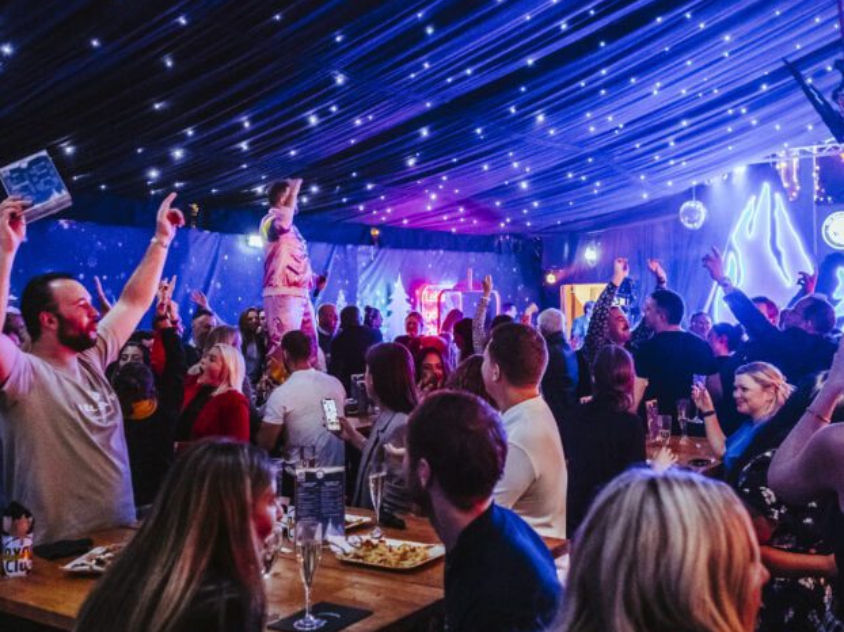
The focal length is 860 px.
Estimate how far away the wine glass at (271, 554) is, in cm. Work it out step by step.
Endpoints: (275, 530), (269, 575)
Real size ~ 12.1 cm
Size in the image = sqrt((275 - 269)**2 + (575 - 530)**2) = 45 px
Distance = focal length * real size / size in the image = 860 * 12.1 / 45 = 231.2 cm
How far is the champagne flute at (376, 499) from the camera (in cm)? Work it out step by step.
Endpoints: (382, 461), (376, 538)
Real size ~ 24.6 cm
Size in the image = sqrt((382 - 376)**2 + (538 - 461)**2) = 77 px
Distance = focal length * real size / size in the image = 860 * 24.6 / 77 = 274.8 cm
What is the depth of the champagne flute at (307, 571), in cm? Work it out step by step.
Endpoints: (308, 519), (310, 631)
Real size ~ 27.4 cm
Size in the image = sqrt((310 - 308)**2 + (631 - 519)**2) = 112 px
Distance = focal length * real size / size in the image = 860 * 27.4 / 112 = 210.4 cm
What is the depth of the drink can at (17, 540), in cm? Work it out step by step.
Endpoints: (18, 503), (16, 578)
Real size ~ 21.1 cm
Size in the image = sqrt((18 - 16)**2 + (578 - 503)**2) = 75 px
Distance = focal length * real size / size in the image = 860 * 21.1 / 75 = 241.9 cm
